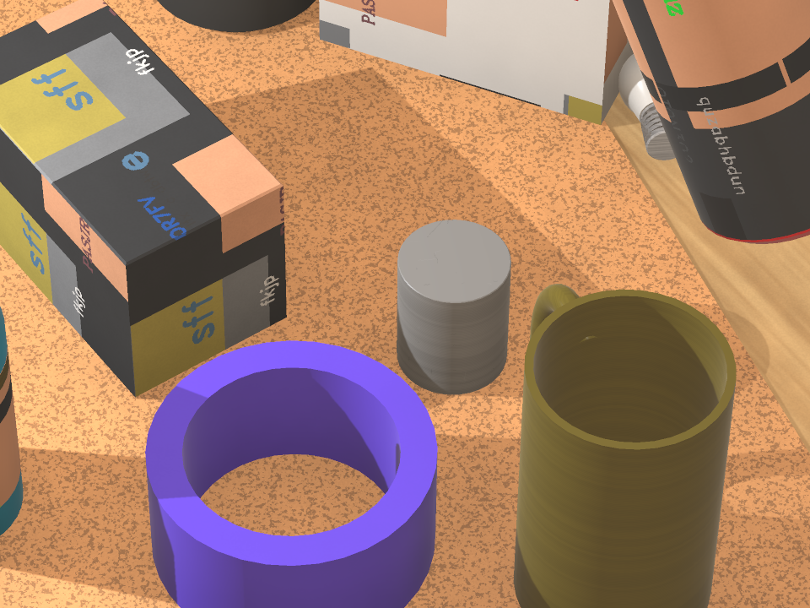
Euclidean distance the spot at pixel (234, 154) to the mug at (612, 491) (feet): 0.7
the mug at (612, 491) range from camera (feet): 3.9
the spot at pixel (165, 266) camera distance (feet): 4.2
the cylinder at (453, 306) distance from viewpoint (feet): 4.2
